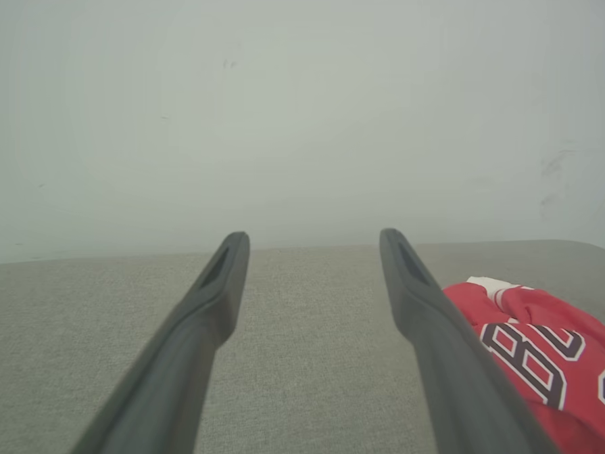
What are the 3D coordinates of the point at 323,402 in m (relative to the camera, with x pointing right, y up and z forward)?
(0.016, -0.134, 0.256)

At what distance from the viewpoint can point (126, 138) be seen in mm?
564

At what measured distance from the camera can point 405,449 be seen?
226mm

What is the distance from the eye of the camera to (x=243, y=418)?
0.244m

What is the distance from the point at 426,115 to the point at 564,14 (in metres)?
0.349

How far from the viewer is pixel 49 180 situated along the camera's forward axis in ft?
1.881

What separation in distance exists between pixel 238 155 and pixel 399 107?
1.030ft

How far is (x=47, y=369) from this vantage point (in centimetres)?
27.7

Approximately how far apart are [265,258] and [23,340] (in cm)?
26.1

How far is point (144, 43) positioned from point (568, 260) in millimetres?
754

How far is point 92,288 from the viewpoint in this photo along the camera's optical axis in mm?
387

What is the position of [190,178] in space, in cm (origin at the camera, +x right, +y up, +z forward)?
(-19.9, 8.6, 60.6)

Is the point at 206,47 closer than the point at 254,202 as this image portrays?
Yes

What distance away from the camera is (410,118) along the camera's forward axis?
0.625 meters

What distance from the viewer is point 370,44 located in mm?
561

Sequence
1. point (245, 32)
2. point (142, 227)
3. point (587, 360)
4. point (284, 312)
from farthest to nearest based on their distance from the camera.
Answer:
1. point (142, 227)
2. point (245, 32)
3. point (284, 312)
4. point (587, 360)

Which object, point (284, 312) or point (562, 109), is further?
point (562, 109)

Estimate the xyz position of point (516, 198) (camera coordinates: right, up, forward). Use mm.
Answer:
(508, 67, 746)

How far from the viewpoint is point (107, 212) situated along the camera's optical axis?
23.98 inches

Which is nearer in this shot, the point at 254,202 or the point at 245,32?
the point at 245,32

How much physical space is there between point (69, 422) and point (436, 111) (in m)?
0.682

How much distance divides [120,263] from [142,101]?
0.269m

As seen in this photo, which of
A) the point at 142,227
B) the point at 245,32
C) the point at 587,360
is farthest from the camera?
the point at 142,227
